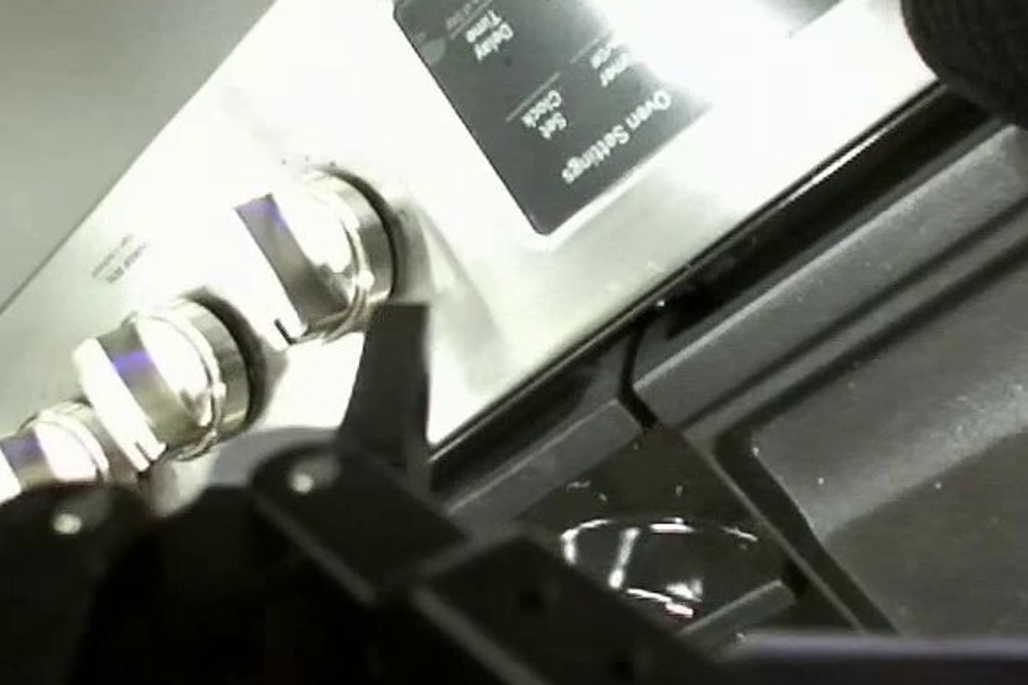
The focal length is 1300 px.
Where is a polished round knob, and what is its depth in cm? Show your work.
Location: (160, 367)
Opposite edges: (99, 419), (239, 347)
Apparent size = sqrt((239 - 99)^2 + (419 - 347)^2) = 157 px
Real size ≈ 4.6 cm
Depth = focal length * real size / apparent size = 1300 * 4.6 / 157 = 38.1 cm
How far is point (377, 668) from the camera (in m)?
0.10
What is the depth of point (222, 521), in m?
0.11
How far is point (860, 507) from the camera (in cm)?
32.4
